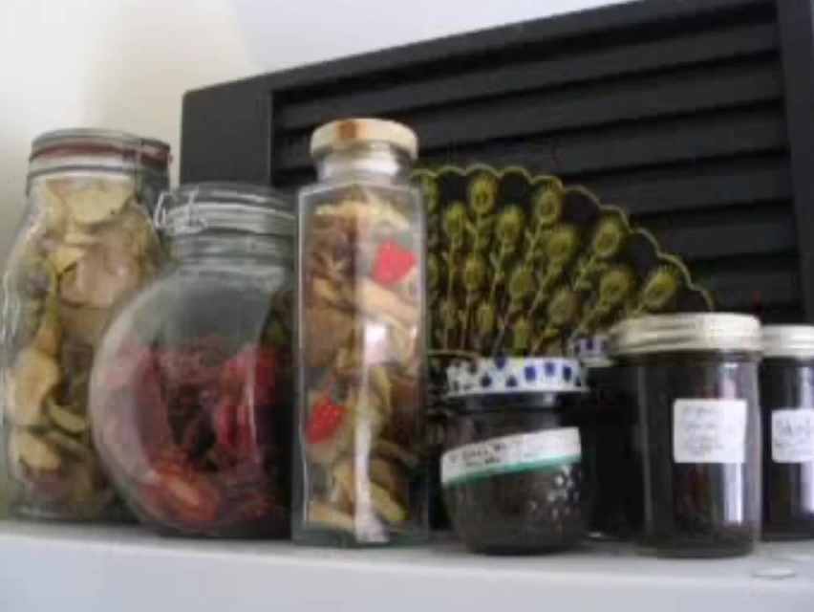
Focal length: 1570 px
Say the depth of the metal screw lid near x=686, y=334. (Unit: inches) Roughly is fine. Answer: ~29 inches.
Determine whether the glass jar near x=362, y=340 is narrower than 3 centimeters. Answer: Nope.
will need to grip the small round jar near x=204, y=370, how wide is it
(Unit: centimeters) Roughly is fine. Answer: ~10 centimeters.
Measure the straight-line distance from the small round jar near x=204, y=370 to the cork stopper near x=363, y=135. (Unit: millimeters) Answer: ~149 millimeters.
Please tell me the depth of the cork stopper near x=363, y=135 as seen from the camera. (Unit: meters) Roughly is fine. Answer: ~0.81 meters.
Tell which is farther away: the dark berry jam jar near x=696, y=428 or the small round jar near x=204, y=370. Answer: The small round jar.
